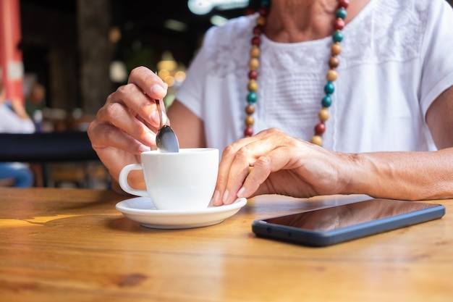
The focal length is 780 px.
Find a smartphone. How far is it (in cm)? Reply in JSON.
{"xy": [346, 221], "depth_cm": 64.0}
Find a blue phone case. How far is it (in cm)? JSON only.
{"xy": [349, 229], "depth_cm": 61.0}
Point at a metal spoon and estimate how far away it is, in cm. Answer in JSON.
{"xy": [166, 135], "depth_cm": 76.4}
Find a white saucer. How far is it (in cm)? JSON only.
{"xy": [175, 217], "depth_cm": 67.1}
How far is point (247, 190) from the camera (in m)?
0.75
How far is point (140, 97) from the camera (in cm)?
83.6
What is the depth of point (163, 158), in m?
0.70
